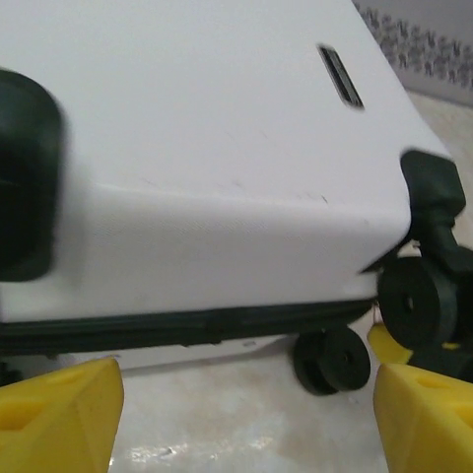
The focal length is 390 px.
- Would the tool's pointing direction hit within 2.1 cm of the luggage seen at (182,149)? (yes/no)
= no
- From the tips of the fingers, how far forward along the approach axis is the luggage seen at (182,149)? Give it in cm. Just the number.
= 8.3
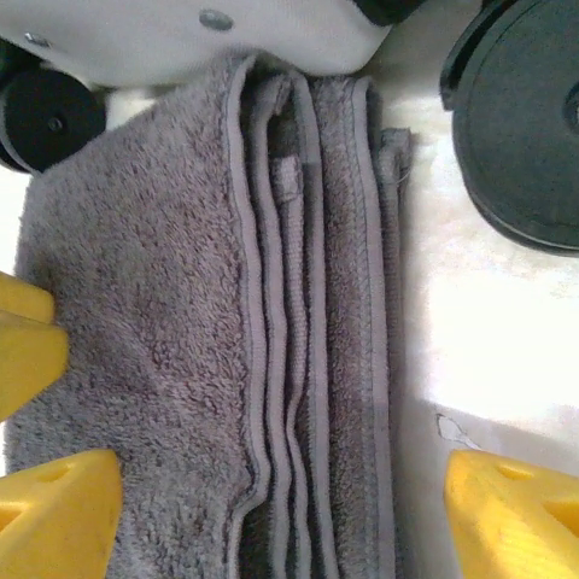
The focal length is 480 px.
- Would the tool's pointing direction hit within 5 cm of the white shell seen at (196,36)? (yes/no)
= no
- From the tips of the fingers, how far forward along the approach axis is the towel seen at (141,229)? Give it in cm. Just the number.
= 10.7
